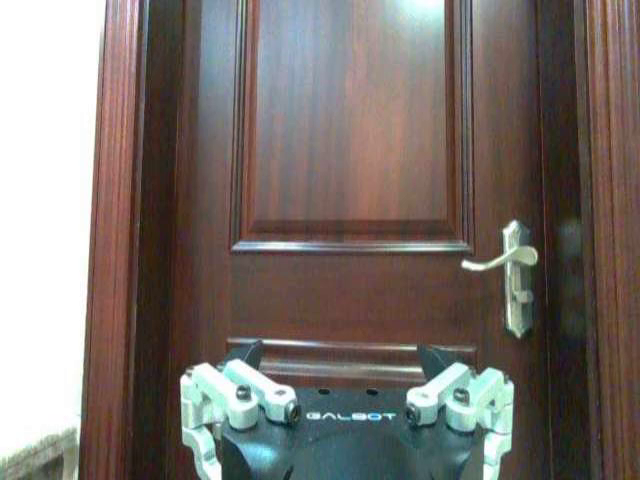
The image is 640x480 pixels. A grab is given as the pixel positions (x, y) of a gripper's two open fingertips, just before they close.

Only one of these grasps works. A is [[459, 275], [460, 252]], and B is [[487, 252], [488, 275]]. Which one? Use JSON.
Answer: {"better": "B", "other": "off_balance"}

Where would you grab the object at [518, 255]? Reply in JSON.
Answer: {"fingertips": [[492, 248], [494, 274]]}

